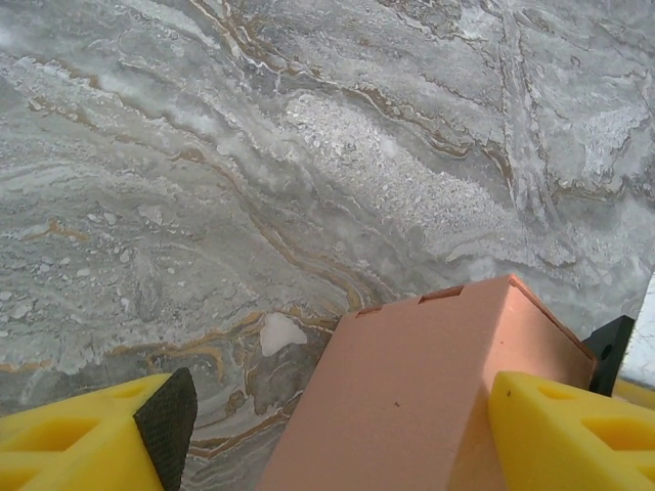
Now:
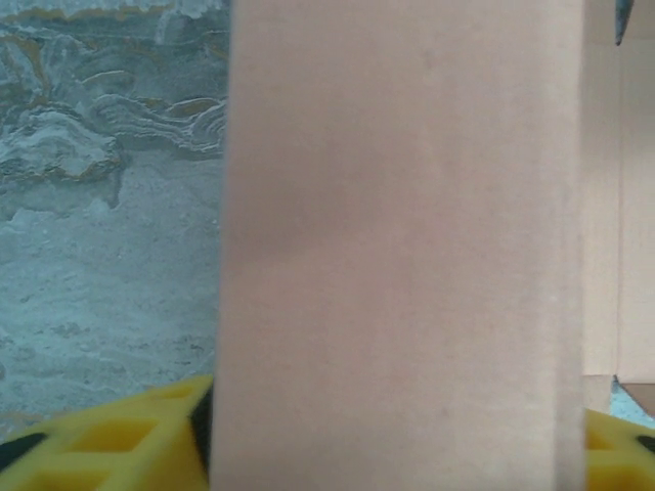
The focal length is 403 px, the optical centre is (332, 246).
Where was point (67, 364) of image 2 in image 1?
out of view
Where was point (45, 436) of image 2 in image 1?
on the gripper
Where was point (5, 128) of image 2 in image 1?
out of view
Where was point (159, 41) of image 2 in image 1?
[23, 400]
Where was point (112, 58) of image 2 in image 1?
out of view
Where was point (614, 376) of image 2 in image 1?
out of view
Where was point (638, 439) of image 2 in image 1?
on the gripper
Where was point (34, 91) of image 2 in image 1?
out of view
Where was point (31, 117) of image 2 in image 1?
out of view
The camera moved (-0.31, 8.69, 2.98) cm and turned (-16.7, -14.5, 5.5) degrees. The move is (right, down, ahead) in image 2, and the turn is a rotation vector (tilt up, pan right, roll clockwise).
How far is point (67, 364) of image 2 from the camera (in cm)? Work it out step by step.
In image 1: out of view, so can't triangulate
Depth by eye ≈ 12.9 cm
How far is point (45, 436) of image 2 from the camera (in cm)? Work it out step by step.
In image 1: it moves with the camera, so can't triangulate
Depth by eye ≈ 6.3 cm
